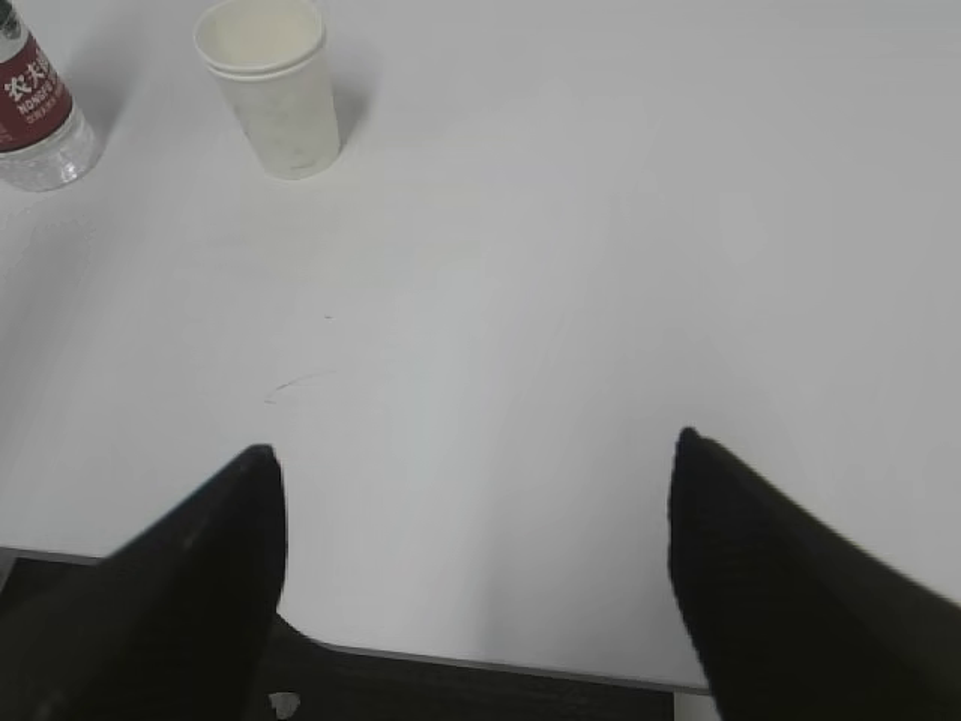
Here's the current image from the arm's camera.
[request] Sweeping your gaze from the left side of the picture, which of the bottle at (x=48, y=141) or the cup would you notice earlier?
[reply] the bottle
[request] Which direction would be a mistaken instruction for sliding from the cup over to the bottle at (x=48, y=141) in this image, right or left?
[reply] right
